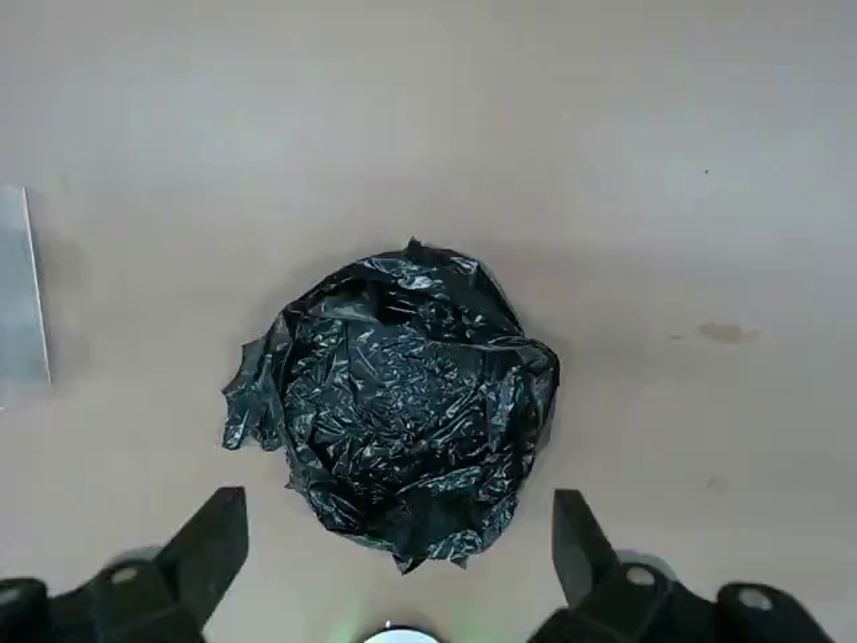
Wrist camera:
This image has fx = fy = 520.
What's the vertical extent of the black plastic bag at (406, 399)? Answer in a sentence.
The black plastic bag at (406, 399) stands 3.7 in high.
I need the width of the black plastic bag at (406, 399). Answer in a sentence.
The real-world width of the black plastic bag at (406, 399) is close to 13.3 in.
